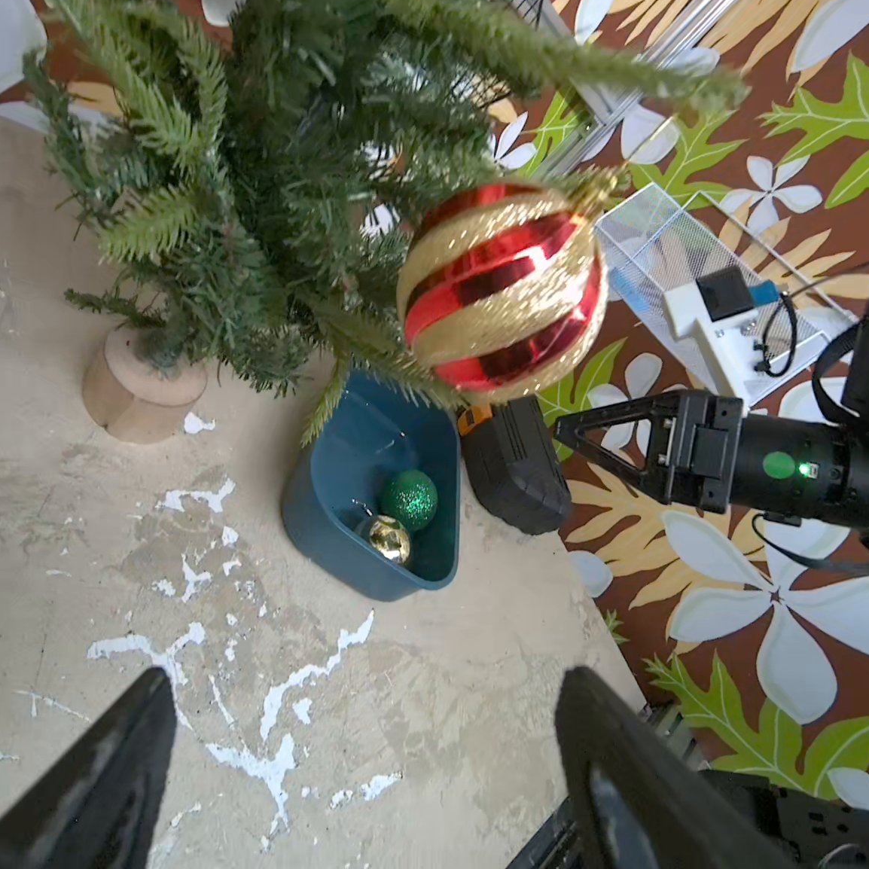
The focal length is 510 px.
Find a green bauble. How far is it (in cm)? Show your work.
Position in the image: (409, 497)
Opposite edges: (388, 482), (434, 514)
Span in the image = sqrt((434 - 388)^2 + (514 - 482)^2) = 56 px
Real span: about 5.4 cm
Distance = focal length * real span / span in the image = 510 * 5.4 / 56 = 49.2 cm
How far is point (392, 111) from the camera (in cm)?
21.3
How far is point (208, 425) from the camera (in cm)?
44.0
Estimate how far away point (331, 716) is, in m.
0.368
